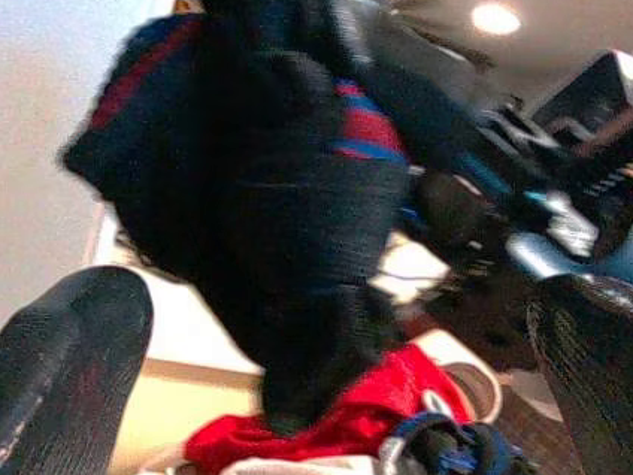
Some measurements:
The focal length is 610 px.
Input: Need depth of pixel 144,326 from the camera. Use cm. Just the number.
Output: 9.6
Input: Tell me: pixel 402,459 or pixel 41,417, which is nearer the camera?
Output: pixel 41,417
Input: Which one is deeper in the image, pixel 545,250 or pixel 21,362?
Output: pixel 545,250
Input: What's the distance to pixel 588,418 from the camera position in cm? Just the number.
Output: 8.7
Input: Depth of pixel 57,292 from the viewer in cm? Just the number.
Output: 8.3
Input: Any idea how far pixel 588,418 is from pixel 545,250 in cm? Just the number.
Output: 5.8
